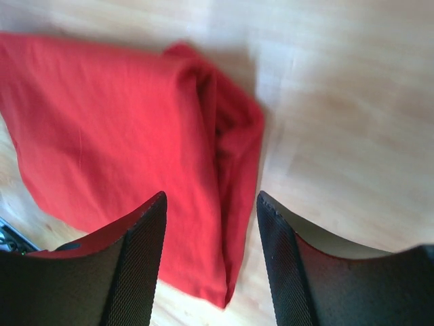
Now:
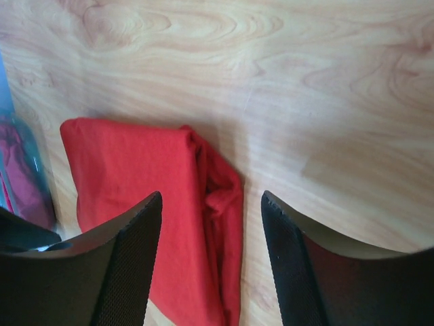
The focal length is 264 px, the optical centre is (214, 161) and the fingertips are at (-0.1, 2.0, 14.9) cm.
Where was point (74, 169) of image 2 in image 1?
[3, 109]
